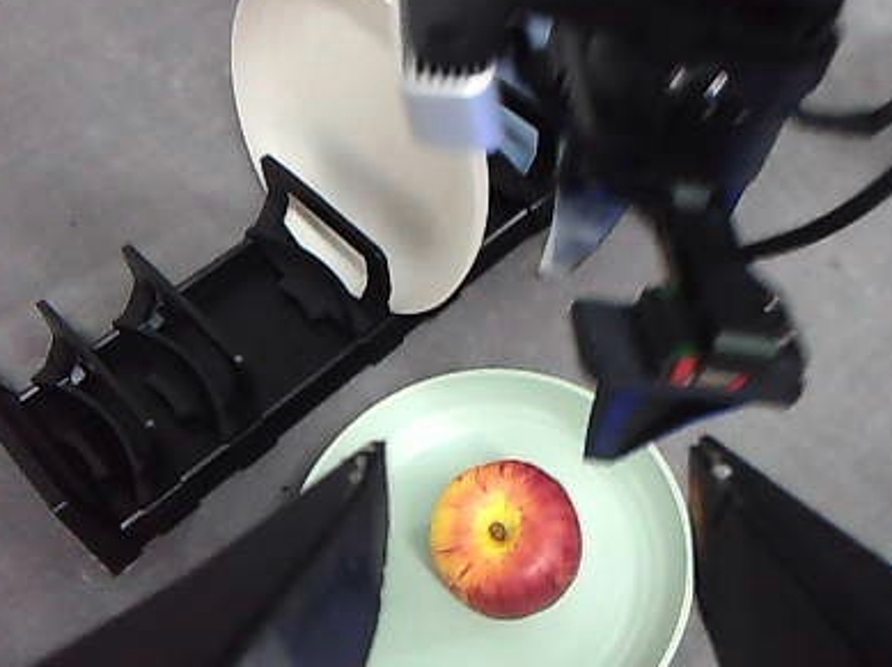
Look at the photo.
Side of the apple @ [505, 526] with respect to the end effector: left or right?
The answer is left.

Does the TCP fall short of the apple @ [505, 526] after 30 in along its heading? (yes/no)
No.

